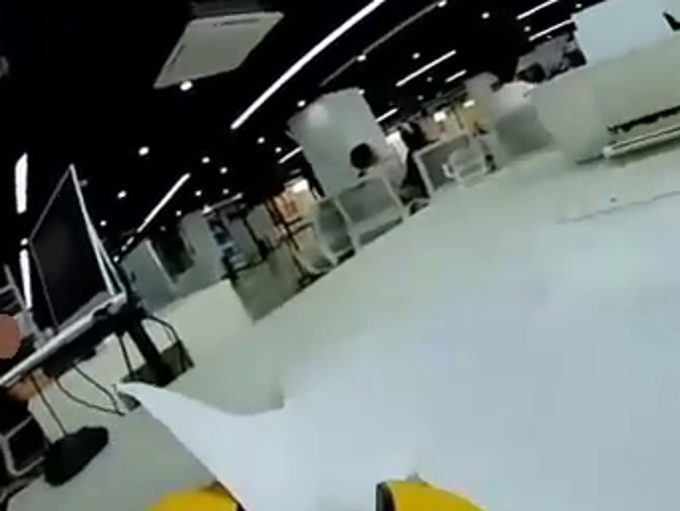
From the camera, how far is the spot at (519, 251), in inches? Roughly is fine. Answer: Measured from the camera, the spot at (519, 251) is 14 in away.
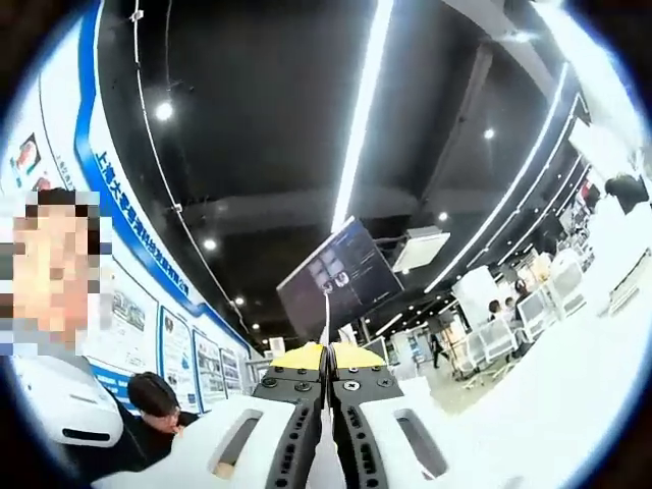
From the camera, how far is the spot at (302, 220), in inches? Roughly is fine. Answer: Measured from the camera, the spot at (302, 220) is 107 in away.
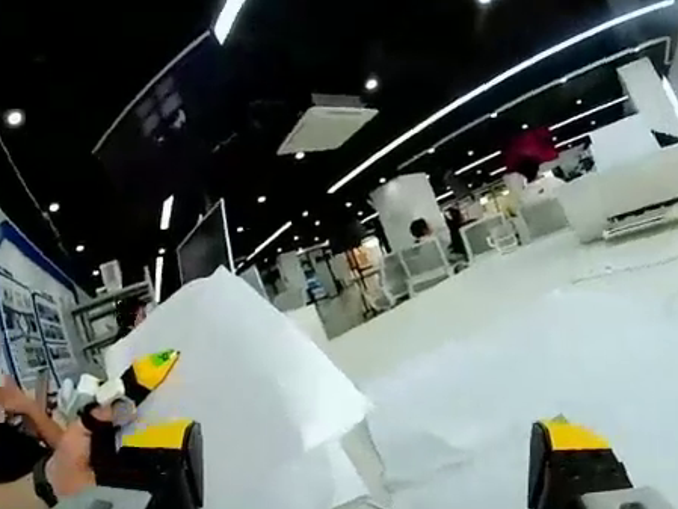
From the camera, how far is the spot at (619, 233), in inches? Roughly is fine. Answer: Measured from the camera, the spot at (619, 233) is 17 in away.
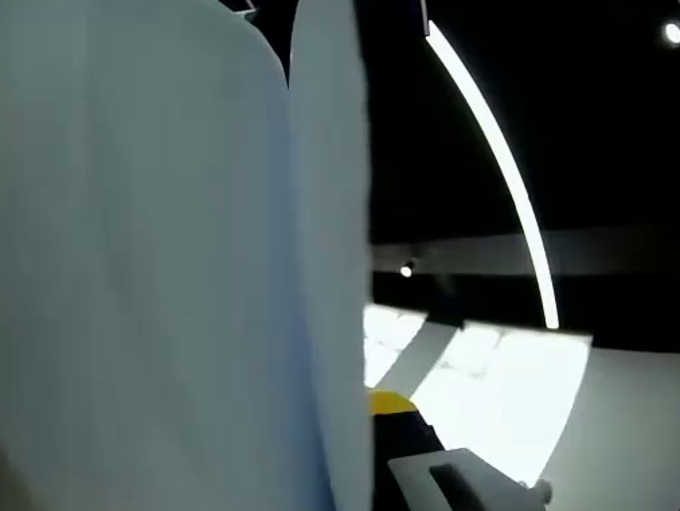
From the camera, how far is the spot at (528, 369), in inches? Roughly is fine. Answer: Measured from the camera, the spot at (528, 369) is 89 in away.
